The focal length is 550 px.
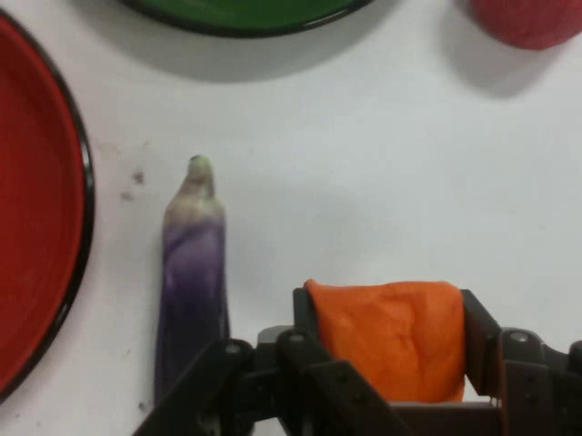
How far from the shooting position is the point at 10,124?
0.922 ft

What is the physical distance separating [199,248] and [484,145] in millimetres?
155

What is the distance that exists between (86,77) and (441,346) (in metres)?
0.235

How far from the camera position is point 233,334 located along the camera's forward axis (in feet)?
0.902

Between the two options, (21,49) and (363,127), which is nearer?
(21,49)

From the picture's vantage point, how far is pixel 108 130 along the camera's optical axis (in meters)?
0.292

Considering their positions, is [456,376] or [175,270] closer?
[456,376]

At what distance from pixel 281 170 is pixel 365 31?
0.290ft

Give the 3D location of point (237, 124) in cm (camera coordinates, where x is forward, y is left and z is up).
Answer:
(29.1, 2.9, 4.9)

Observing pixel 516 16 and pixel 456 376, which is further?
pixel 516 16

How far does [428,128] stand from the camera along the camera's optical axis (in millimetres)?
289

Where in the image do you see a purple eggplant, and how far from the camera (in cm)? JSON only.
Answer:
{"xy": [193, 273], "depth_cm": 25.3}

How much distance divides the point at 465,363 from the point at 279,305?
13.3 cm

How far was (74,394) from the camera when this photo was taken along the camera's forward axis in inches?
10.75

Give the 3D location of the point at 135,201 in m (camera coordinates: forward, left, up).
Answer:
(0.287, 0.081, 0.008)

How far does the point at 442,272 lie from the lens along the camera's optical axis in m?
0.279

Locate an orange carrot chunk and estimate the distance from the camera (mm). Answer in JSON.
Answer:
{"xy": [391, 337], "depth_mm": 154}

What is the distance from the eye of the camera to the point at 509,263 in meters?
0.279

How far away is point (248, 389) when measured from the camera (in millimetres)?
127
